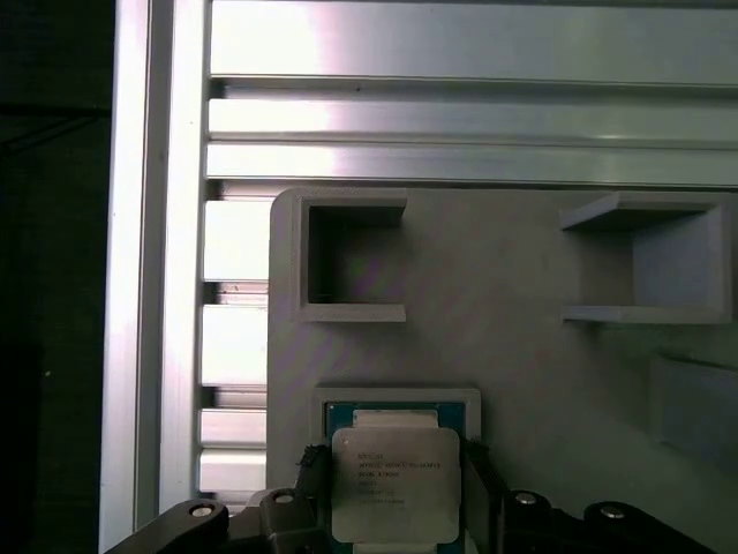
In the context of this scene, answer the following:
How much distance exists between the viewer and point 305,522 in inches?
3.89

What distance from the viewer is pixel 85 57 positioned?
40.62 inches

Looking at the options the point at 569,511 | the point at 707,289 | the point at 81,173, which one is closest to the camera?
the point at 707,289

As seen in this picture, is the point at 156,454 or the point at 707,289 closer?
the point at 707,289

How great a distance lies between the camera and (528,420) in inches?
6.57

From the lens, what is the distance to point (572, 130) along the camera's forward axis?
0.583ft

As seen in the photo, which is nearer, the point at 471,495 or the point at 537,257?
the point at 471,495

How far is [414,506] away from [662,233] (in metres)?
0.121

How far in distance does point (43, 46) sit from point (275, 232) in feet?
4.048

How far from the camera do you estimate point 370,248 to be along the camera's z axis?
17.0cm

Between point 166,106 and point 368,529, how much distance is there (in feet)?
0.567

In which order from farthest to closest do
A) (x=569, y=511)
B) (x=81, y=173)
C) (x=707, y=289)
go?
(x=81, y=173) > (x=569, y=511) > (x=707, y=289)

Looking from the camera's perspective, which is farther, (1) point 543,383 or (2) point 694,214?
(1) point 543,383

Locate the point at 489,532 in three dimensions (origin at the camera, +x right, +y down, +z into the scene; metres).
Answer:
(0.030, 0.062, 0.112)

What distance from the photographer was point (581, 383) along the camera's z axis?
0.167 m

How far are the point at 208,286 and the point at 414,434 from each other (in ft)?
0.315

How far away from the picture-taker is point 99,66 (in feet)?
3.379

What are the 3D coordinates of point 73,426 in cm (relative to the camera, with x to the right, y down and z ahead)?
(-65.4, 31.8, 100.5)

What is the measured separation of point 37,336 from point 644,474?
1.195 m

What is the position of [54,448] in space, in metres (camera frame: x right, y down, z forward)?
(-0.695, 0.366, 1.003)

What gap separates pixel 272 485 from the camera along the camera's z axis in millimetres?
166

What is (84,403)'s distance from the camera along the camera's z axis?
100.7 centimetres
